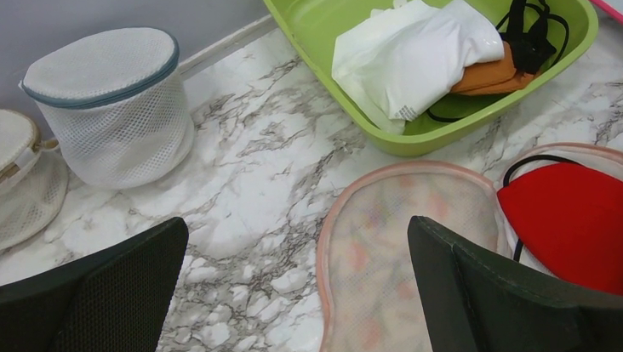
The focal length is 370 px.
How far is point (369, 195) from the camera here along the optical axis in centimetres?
41.2

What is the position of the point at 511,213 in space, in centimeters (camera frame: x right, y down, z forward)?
(19.3, 3.7, 35.3)

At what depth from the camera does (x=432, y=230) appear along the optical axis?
4.86 inches

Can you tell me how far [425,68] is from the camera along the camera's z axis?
37.4 cm

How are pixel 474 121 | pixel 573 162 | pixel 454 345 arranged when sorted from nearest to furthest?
pixel 454 345 < pixel 474 121 < pixel 573 162

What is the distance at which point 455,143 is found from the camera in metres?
0.42

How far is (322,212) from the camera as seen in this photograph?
0.41 m

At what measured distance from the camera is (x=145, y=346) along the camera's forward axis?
0.11 meters

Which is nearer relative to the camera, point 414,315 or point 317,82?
point 414,315

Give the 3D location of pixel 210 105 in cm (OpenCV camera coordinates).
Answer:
(-13.9, -9.8, 51.2)

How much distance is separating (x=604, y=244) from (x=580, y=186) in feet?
0.19

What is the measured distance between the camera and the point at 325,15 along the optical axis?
0.54m

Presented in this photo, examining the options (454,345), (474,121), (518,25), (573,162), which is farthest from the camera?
(518,25)

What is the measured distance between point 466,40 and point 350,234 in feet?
0.75

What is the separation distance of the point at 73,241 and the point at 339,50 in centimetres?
41.9

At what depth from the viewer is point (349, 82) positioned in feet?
1.54

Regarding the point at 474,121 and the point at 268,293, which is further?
the point at 268,293

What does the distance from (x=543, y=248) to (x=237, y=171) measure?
1.103 feet

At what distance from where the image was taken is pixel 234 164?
46.4 centimetres

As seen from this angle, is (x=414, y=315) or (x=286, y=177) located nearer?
(x=414, y=315)

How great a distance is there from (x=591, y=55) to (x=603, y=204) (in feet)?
0.66

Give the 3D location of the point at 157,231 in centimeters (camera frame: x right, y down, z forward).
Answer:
(-5.1, 1.9, 12.3)

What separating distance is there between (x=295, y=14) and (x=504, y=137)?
0.34 metres
